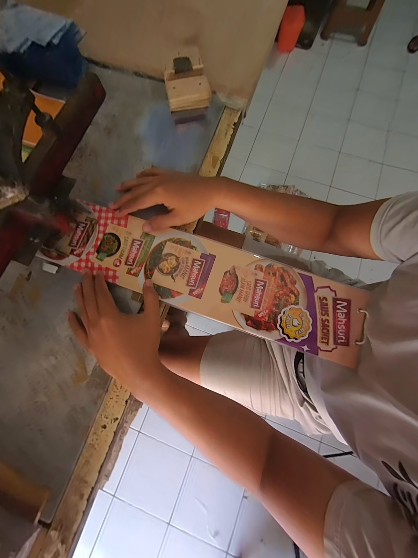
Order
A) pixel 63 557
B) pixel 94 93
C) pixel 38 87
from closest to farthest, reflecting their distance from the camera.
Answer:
pixel 63 557, pixel 94 93, pixel 38 87

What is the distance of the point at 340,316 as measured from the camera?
0.321 m

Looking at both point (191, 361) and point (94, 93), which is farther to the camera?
point (191, 361)

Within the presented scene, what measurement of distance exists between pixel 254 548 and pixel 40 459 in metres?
1.422

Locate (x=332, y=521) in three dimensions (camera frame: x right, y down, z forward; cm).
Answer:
(13.1, 25.9, 21.4)

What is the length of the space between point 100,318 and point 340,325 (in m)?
0.361

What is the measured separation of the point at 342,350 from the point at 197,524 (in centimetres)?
133.8

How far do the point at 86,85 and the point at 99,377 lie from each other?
18.35 inches

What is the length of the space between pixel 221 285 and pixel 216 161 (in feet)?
0.806

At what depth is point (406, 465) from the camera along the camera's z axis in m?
0.189

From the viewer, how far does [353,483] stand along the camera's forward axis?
23.5 centimetres

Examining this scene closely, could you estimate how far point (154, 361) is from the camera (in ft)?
0.938

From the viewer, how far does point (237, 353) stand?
531 mm

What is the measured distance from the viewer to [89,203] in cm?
36.6

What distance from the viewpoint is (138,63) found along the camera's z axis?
440mm

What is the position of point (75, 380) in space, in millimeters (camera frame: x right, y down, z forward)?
(-202, 153, 301)

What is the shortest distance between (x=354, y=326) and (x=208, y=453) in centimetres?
29.3

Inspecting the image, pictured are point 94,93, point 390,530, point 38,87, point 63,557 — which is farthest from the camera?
point 38,87

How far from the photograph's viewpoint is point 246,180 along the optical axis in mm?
1511

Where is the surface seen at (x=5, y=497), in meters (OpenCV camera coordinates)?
(-0.267, 0.286, 0.262)

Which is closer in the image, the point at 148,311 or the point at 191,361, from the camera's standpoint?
the point at 148,311

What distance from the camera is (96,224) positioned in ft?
1.170

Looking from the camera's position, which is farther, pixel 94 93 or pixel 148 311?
pixel 94 93
